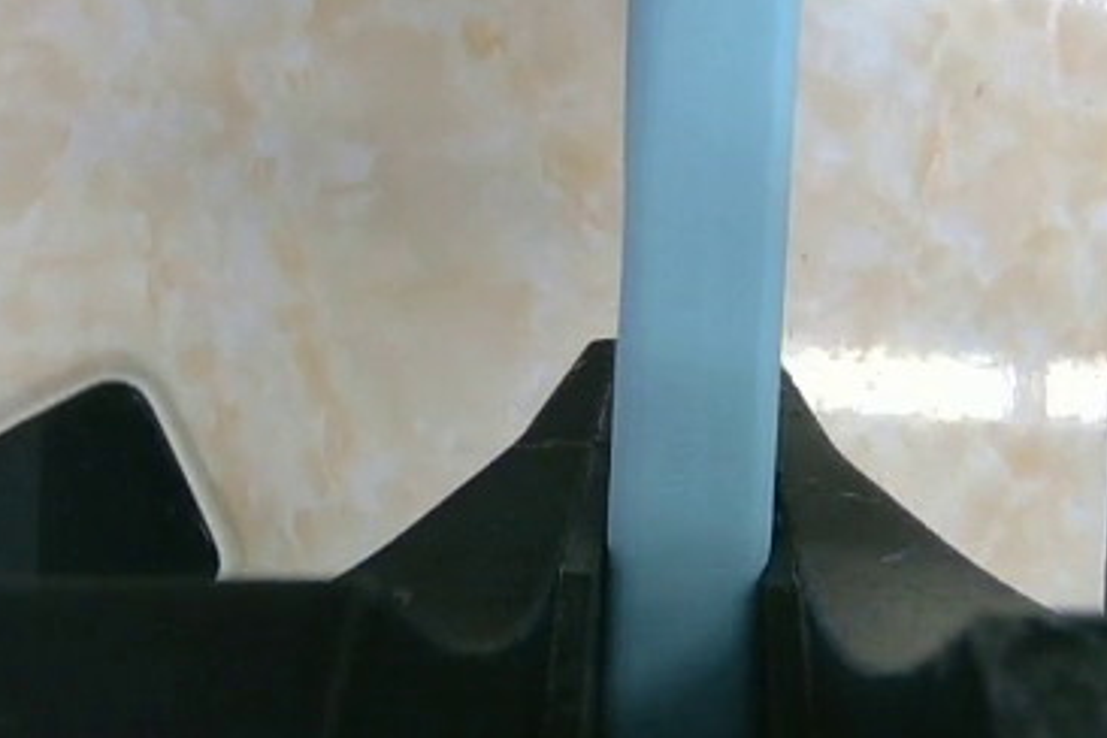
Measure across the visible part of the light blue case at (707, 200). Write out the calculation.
Actual size ≈ 1.2 cm
Endpoints: (626, 196), (786, 205)
Apparent size = √((786 - 626)² + (205 - 196)²) = 160 px
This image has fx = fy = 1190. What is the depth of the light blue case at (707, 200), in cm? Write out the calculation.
Distance = focal length × actual size / apparent size = 1190 × 1.2 / 160 = 8.9 cm
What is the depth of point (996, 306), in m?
0.38
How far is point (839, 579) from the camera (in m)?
0.08
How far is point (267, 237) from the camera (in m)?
0.36
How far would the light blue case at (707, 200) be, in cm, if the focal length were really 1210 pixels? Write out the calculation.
Distance = focal length × actual size / apparent size = 1210 × 1.2 / 160 = 9.1 cm
